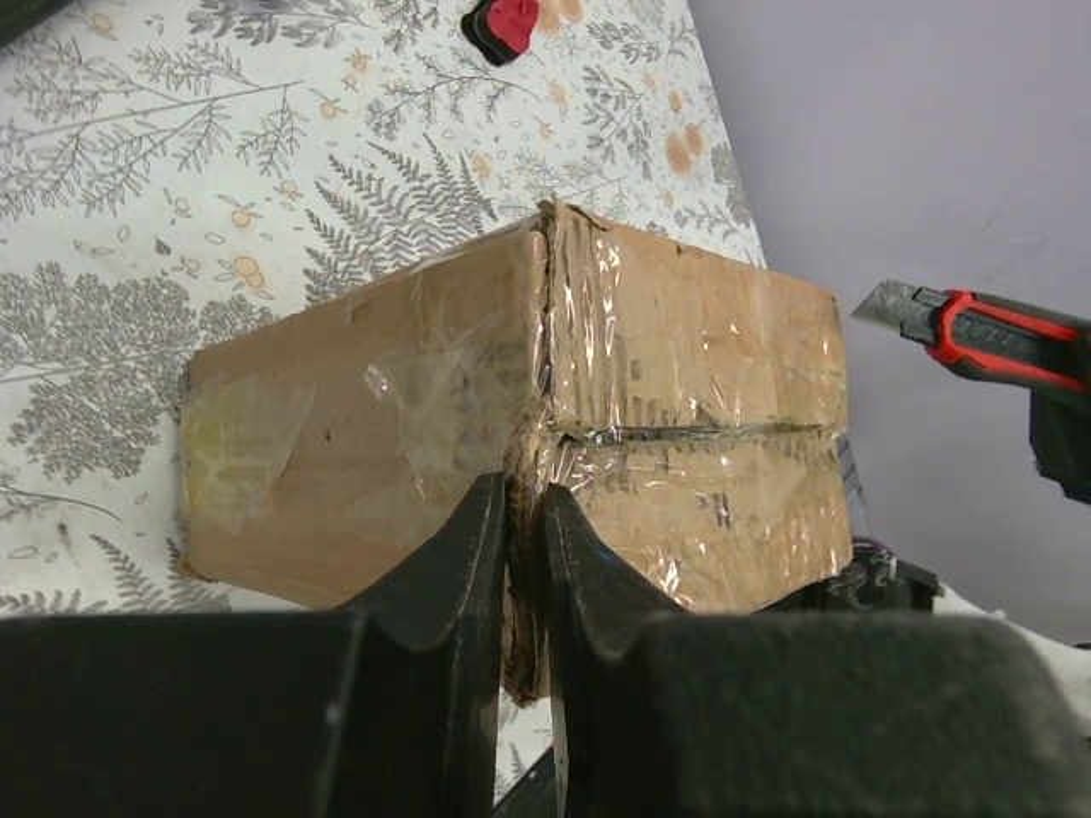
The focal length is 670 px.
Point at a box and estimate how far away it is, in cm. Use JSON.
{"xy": [650, 374], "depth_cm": 16.5}
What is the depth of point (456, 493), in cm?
14.9
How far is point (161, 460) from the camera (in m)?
0.285
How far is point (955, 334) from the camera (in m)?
0.253
